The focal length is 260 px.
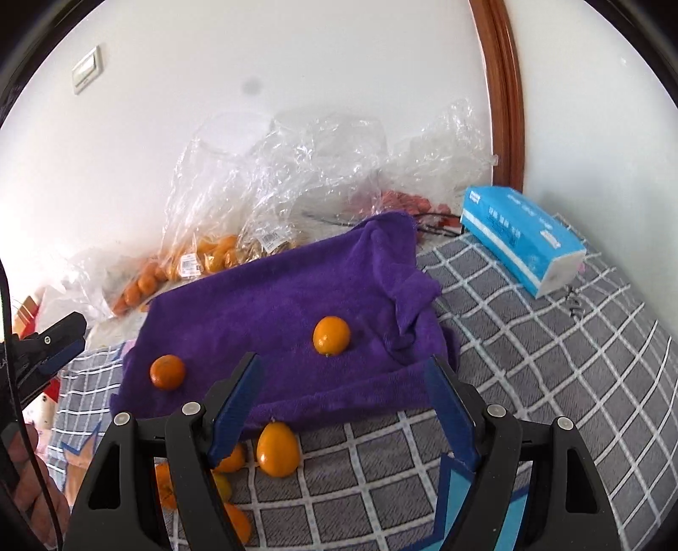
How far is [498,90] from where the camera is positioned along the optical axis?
13.22 inches

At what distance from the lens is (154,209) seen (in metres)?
0.402

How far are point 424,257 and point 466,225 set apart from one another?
80mm

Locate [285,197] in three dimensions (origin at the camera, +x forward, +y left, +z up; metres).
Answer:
(0.329, 0.078, 0.122)

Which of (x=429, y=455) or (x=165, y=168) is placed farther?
(x=165, y=168)

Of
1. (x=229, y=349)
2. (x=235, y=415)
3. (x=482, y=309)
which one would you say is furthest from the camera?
(x=229, y=349)

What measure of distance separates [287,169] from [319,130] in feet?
0.339

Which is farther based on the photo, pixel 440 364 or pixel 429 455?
pixel 429 455

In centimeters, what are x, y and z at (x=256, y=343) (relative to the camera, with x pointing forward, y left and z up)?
(25.8, 9.2, -5.7)

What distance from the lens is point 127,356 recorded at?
0.228 meters

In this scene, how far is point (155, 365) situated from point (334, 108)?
45.7cm

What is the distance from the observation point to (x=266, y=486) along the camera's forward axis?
0.492 ft

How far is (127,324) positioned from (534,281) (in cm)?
59.2

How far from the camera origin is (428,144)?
372 mm

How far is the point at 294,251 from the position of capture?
0.323 metres

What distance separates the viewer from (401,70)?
33.6 centimetres

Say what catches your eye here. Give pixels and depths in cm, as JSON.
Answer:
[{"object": "blanket", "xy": [551, 360], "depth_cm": 16.6}, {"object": "egg-shaped orange fruit", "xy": [279, 449], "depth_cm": 15.2}]

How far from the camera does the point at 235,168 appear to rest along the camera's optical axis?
1.164ft
